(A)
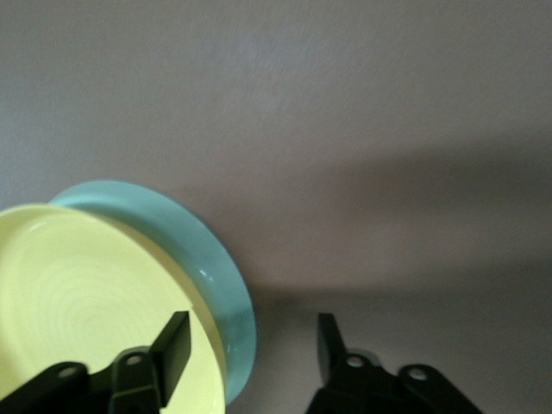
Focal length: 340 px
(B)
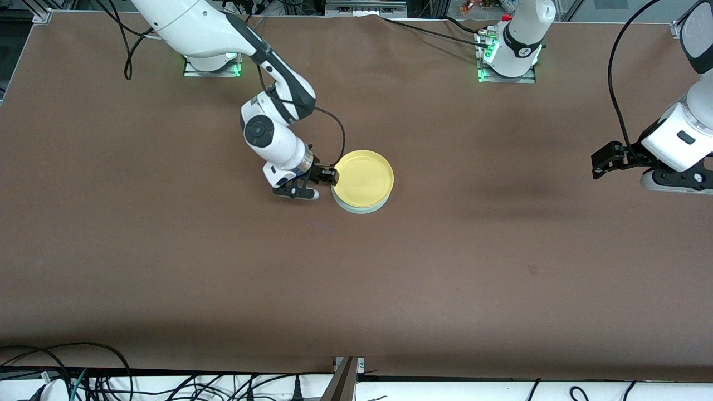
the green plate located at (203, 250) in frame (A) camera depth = 186 mm
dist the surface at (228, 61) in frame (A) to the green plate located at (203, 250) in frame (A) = 100 mm
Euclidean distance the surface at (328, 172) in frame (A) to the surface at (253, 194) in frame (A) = 41 mm
